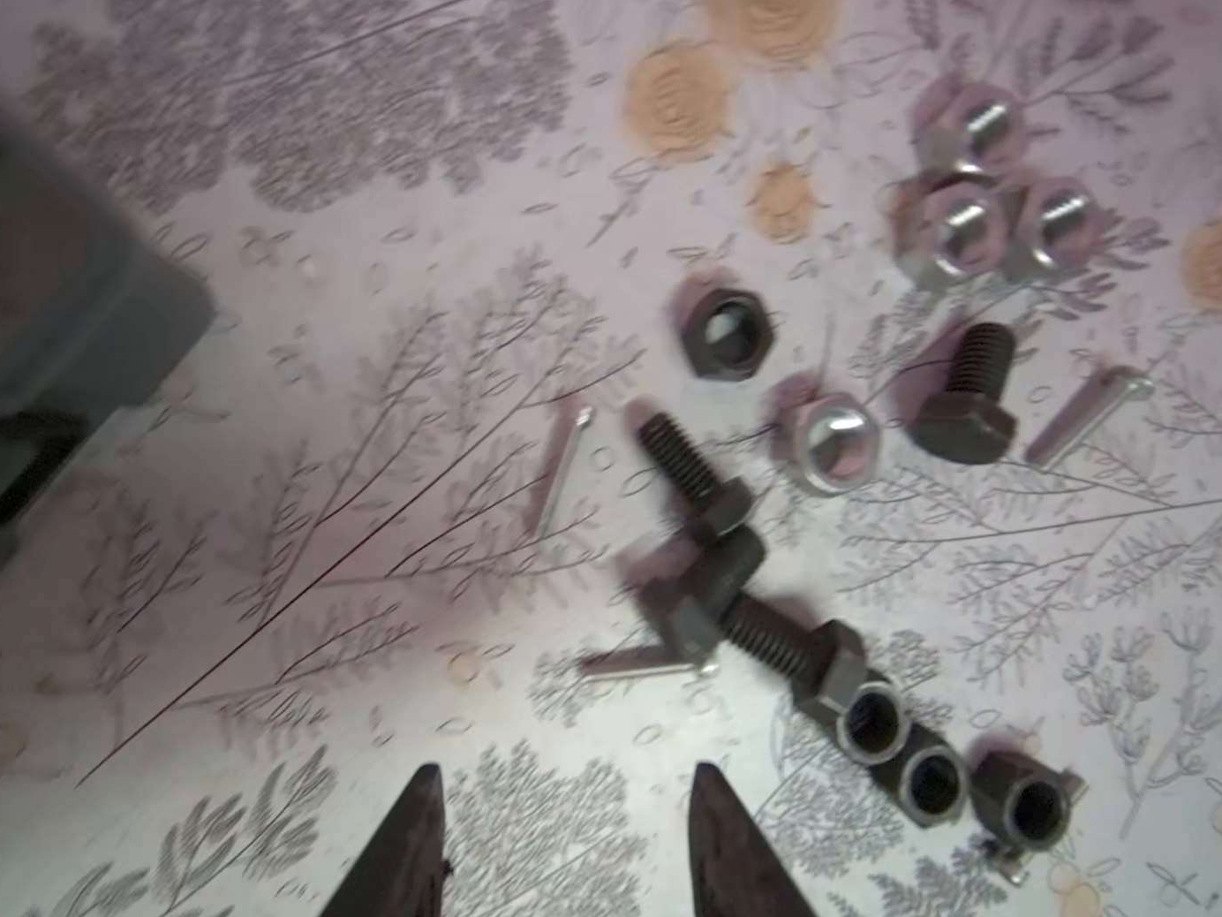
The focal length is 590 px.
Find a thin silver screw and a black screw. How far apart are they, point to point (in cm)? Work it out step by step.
Thin silver screw: pixel (1121, 383), depth: about 17.3 cm
Black screw: pixel (962, 428), depth: about 15.3 cm
Gap across the image: about 6.1 cm
Depth gap = 17.3 - 15.3 = 2.0 cm
Straight-line distance = sqrt(gap across the image^2 + depth gap^2) = sqrt(6.1^2 + 2.0^2) = 6.4 cm
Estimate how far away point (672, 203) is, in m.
0.158
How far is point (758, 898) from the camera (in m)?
0.072
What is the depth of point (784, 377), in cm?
16.1
